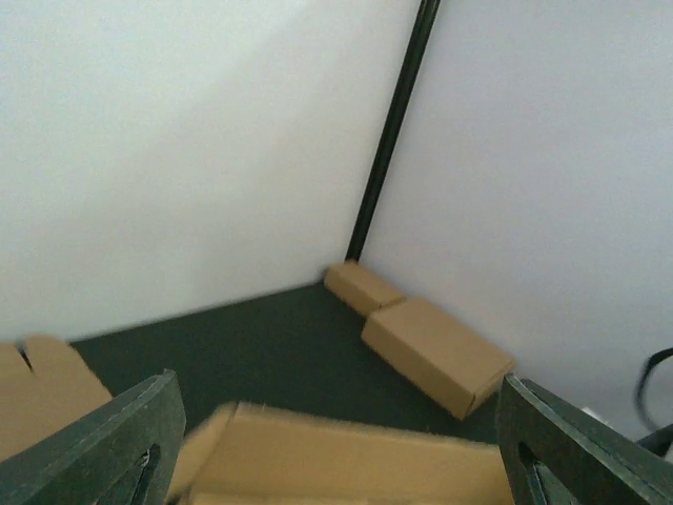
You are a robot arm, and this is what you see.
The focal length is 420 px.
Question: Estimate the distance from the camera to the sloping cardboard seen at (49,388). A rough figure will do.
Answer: 574 mm

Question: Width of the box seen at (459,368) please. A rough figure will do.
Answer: 265 mm

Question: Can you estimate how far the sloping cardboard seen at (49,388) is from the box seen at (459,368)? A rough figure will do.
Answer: 663 mm

